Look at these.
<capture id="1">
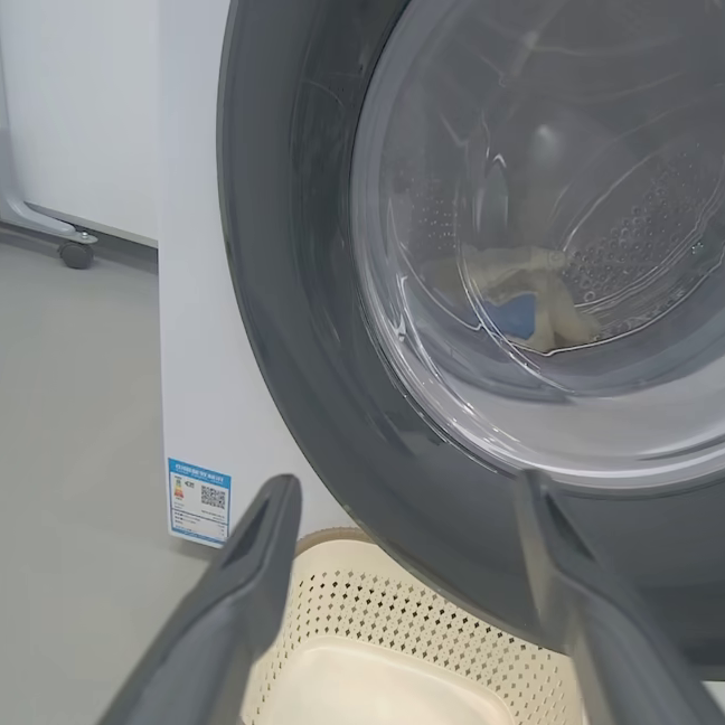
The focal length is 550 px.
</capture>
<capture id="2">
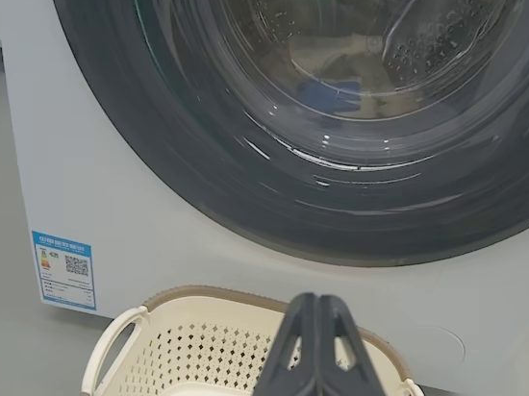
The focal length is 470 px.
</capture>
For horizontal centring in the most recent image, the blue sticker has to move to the right.
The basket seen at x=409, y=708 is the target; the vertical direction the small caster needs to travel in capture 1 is down.
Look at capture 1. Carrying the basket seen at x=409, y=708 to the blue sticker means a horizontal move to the left in the frame.
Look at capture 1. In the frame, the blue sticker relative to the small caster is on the right.
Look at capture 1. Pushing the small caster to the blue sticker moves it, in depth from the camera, closer
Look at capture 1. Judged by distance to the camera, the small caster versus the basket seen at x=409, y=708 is farther.
